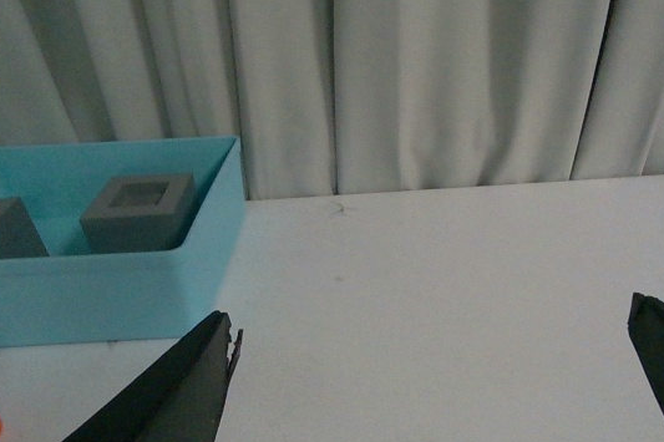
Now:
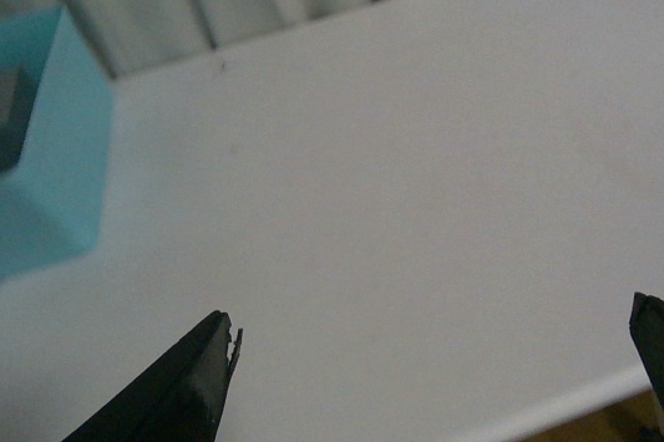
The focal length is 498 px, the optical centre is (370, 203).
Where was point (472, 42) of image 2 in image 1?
[566, 235]
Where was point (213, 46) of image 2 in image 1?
[336, 193]
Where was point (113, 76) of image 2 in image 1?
[249, 199]
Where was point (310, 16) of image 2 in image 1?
[423, 187]
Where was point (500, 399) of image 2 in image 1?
out of view
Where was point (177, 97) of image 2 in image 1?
[298, 226]
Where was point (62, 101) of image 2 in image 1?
[218, 205]
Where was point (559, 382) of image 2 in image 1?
out of view
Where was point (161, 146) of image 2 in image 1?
[276, 262]
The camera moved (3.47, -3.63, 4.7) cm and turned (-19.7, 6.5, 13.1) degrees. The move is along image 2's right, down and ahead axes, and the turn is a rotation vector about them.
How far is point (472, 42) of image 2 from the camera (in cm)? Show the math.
Match in image 1: (566, 235)
Lens distortion: small
With the camera's turn undone = (566, 235) rotated by (19.7, -6.5, -13.1) degrees = (494, 23)
Parallax in x = 494 - 472 = 22 px
Pixels from centre = 494 - 370 = 124 px
Depth = (focal length × move right - pixels from centre × move ahead) / parallax = (498 × 3.47 - 124 × 4.7) / 22 = (1728.06 - 582.8) / 22 = 1145.26 / 22 = 52.1 cm
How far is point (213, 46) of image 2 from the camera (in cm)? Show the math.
Match in image 1: (336, 193)
Lens distortion: small
With the camera's turn undone = (336, 193) rotated by (19.7, -6.5, -13.1) degrees = (252, 29)
Parallax in x = 252 - 213 = 39 px
Pixels from centre = 252 - 370 = -118 px
Depth = (focal length × move right - pixels from centre × move ahead) / parallax = (498 × 3.47 - (-118) × 4.7) / 39 = (1728.06 - (-554.6)) / 39 = 2282.66 / 39 = 58.5 cm
